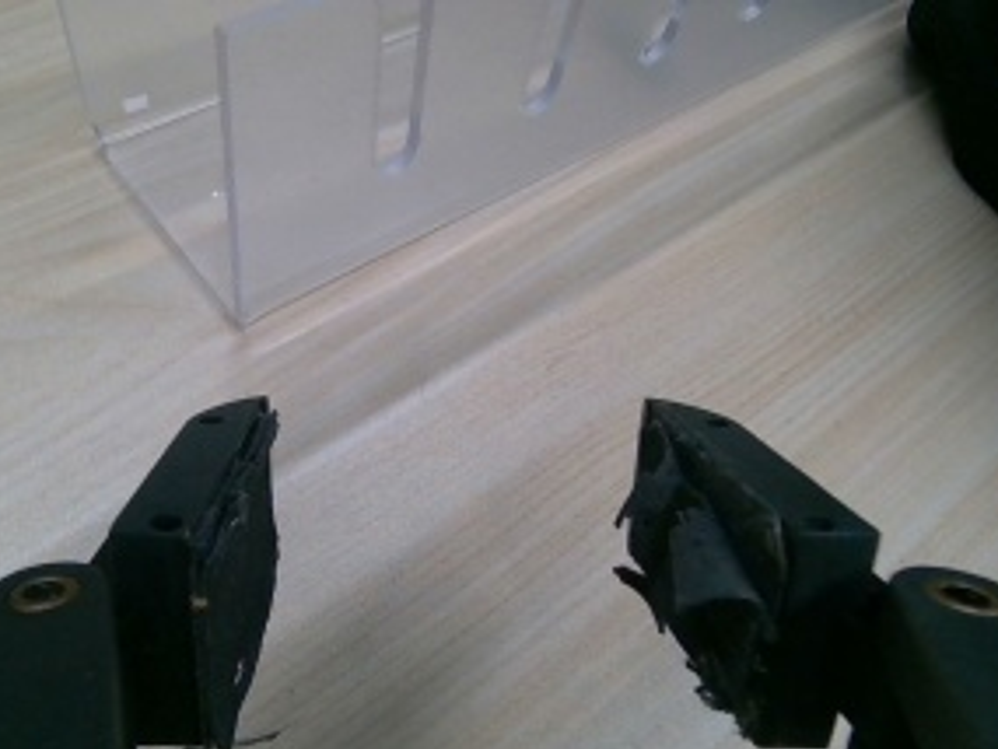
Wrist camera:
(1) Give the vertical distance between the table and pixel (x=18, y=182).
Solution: 0.0 inches.
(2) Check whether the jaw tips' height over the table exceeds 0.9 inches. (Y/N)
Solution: Y.
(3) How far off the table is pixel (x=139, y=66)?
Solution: 0.7 inches.
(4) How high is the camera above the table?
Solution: 5.3 inches.
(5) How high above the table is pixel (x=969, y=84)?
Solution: 0.6 inches.
